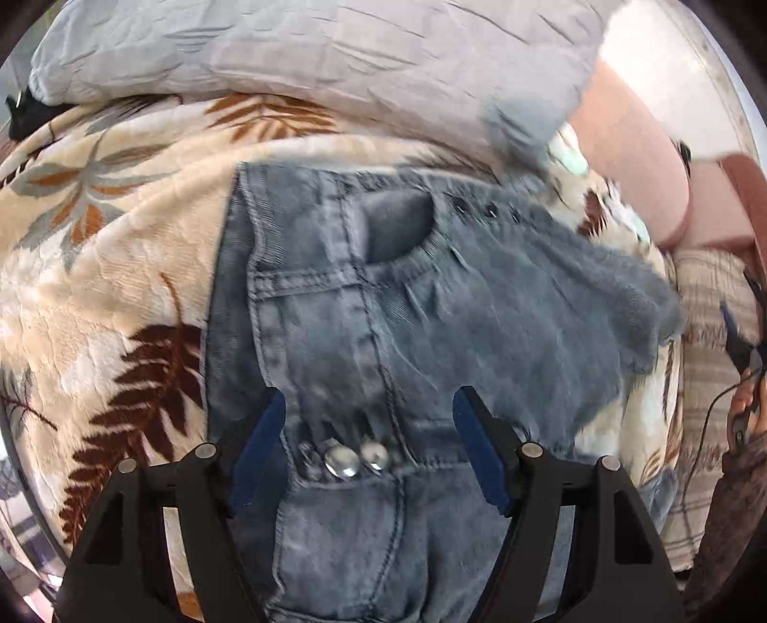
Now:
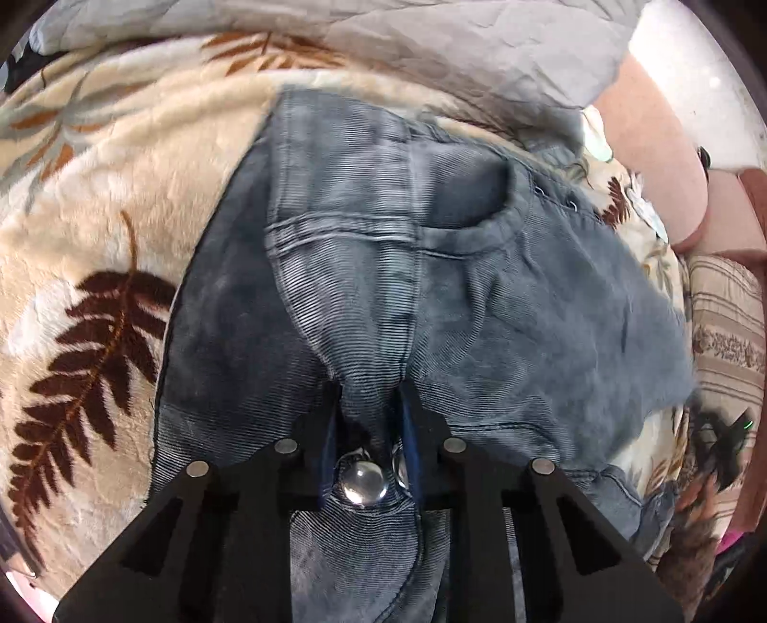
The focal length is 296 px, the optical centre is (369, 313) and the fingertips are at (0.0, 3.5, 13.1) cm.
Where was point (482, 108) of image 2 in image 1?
[459, 151]
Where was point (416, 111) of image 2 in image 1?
[393, 164]
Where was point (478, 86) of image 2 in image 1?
[450, 135]
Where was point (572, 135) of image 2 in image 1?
[537, 165]
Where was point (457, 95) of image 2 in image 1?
[436, 141]
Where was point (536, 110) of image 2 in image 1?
[503, 149]
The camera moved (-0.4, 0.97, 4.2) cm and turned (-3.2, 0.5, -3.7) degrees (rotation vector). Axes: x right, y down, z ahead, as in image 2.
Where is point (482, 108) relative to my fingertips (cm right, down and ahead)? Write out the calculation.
In image 1: (459, 151)
Lens distortion: too large to triangulate
Depth by eye ≈ 17.8 cm
Right of the camera ≈ 8.9 cm
Down from the camera ≈ -16.1 cm
Offset = (right, down, depth) - fingertips = (8.9, -16.1, 17.8) - (0.0, 3.5, 13.1) = (8.9, -19.6, 4.7) cm
Between the fingers? no
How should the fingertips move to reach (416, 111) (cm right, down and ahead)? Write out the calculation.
In image 1: (393, 164)
Lens distortion: too large to triangulate
Depth by eye ≈ 16.4 cm
Right of the camera ≈ 3.1 cm
Down from the camera ≈ -13.6 cm
Offset = (right, down, depth) - fingertips = (3.1, -13.6, 16.4) - (0.0, 3.5, 13.1) = (3.1, -17.1, 3.3) cm
Between the fingers? no
